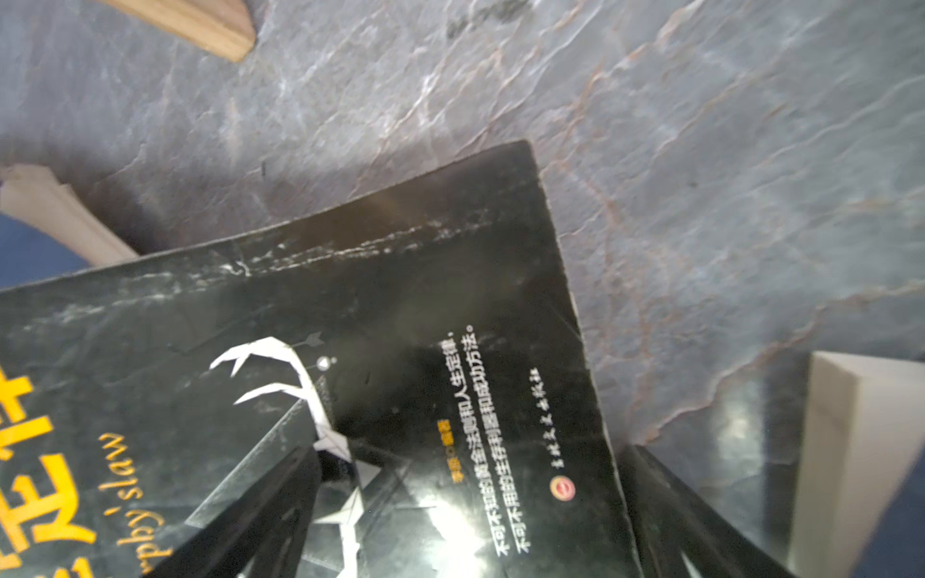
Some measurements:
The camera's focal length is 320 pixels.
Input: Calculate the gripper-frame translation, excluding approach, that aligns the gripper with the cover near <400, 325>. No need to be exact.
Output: I'd say 2 centimetres left and 4 centimetres up.
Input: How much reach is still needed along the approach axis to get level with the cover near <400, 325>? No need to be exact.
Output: Close to 1 centimetre.
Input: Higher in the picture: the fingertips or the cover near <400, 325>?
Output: The cover near <400, 325> is higher in the picture.
